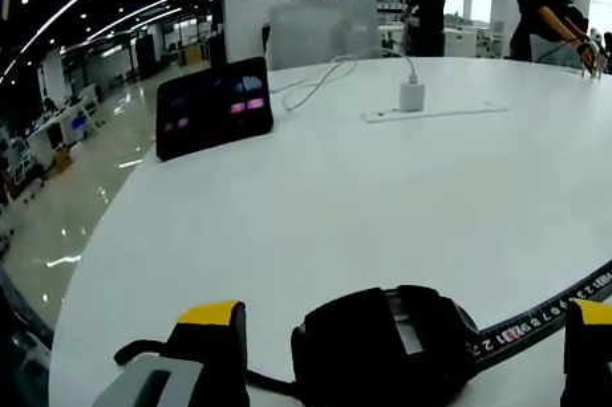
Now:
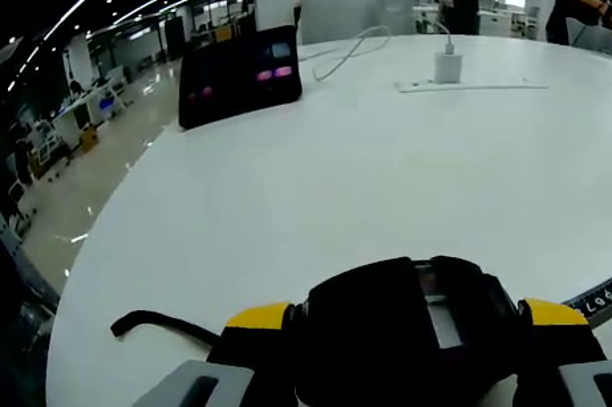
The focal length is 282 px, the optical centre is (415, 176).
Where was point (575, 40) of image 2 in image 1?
[540, 58]
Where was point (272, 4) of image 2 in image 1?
[241, 24]
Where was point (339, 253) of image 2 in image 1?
[320, 282]
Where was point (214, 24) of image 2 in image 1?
[184, 43]
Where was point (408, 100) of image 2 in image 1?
[375, 130]
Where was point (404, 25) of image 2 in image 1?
[370, 46]
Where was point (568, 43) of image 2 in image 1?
[532, 59]
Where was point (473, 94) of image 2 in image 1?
[438, 121]
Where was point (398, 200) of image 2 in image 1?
[370, 231]
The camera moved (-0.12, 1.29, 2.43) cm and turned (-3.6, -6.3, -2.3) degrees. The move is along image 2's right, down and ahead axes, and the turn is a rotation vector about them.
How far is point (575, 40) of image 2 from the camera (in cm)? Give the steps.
In image 1: (540, 58)
Lens distortion: too large to triangulate
Depth ≈ 116.6 cm
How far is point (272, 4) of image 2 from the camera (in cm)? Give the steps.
In image 1: (241, 24)
Lens distortion: too large to triangulate
Depth ≈ 328.7 cm
